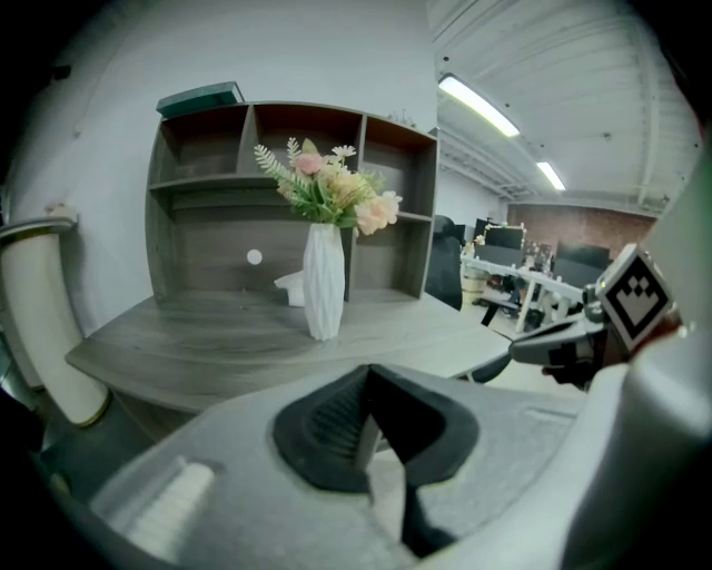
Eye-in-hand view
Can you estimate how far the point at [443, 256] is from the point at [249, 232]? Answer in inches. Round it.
41 in
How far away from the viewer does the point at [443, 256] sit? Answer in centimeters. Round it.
103 cm
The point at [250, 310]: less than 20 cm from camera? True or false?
False
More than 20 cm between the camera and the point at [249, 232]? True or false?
True
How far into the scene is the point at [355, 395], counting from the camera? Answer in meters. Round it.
0.08 m
